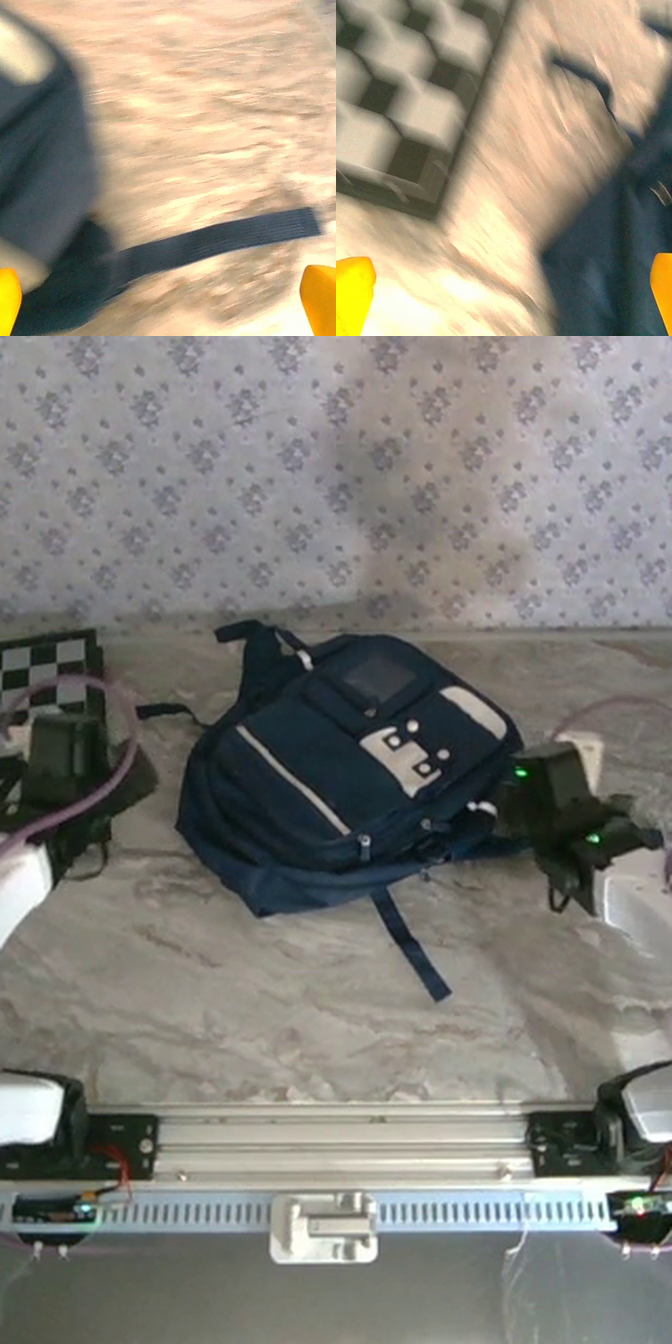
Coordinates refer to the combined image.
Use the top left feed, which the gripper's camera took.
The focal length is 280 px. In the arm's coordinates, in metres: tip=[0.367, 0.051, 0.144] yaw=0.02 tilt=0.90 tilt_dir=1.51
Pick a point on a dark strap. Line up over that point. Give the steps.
Dark strap: pixel (215, 243)
Spot straight below the gripper: (144, 294)
Error right in the image ≈ 0.052 m
Error up in the image ≈ 0.036 m
Image right, in the arm's axes = (cos(yaw), sin(yaw)) = (cos(0.02), sin(0.02)) = (1.000, 0.020)
Image up, in the arm's axes = (-sin(yaw), cos(yaw)) = (-0.020, 1.000)
Move = error right × image right + error up × image up = 0.052 × (1.000, 0.020) + 0.036 × (-0.020, 1.000) = (0.051, 0.037) m
Target = tip + move = (0.367, 0.051) + (0.051, 0.037) = (0.418, 0.088) m
Length of the move = √(0.051² + 0.037²) = 0.063 m
Already lined up (within 0.02 m)? 0.063 ≥ 0.02, so no
